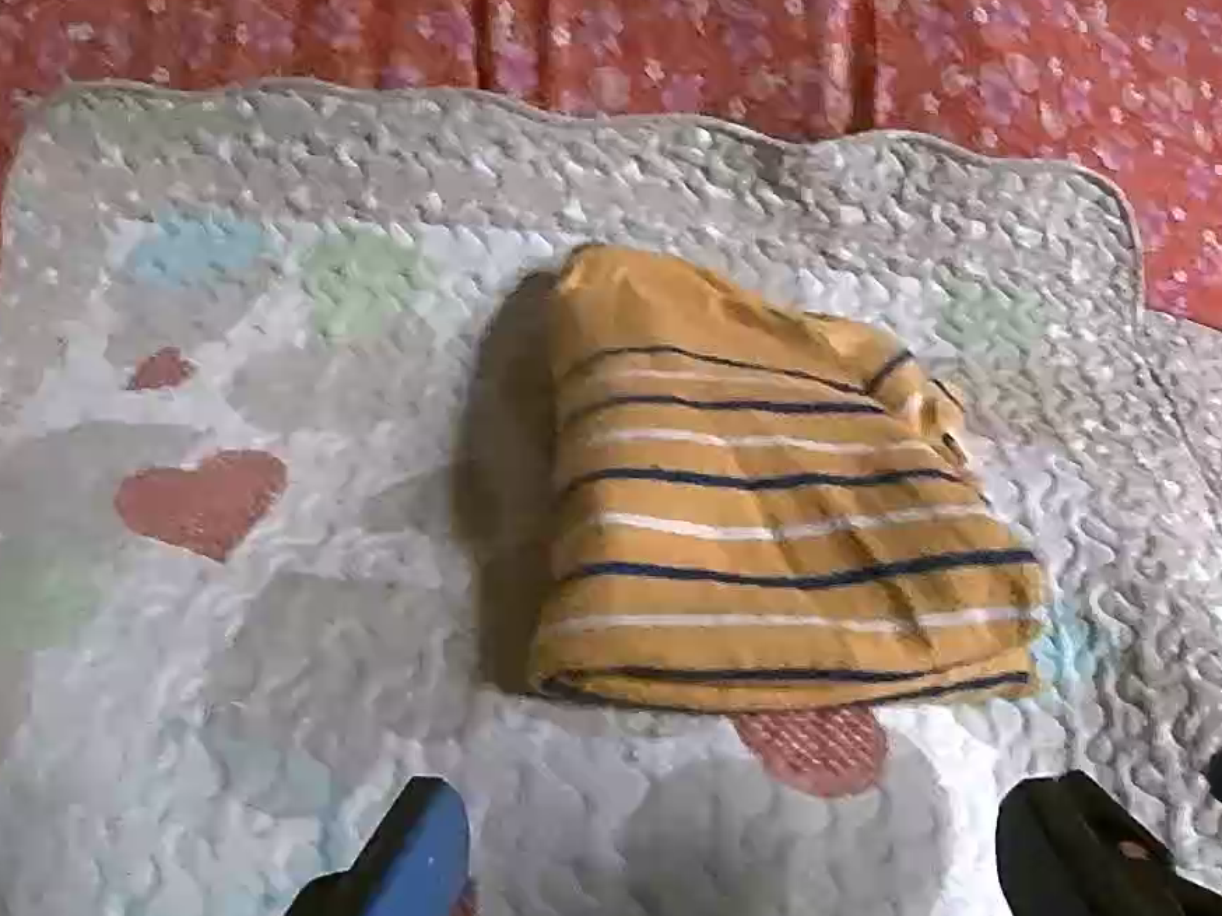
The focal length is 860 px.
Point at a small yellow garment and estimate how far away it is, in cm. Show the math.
Location: (775, 530)
Endpoints: (555, 473), (982, 498)
Apparent span = sqrt((982 - 555)^2 + (498 - 473)^2) = 428 px
Real span ≈ 16.8 cm
Depth = focal length * real span / apparent span = 860 * 16.8 / 428 = 33.8 cm
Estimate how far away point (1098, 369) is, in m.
0.540
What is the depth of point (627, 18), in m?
0.465
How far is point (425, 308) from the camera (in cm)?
48.5
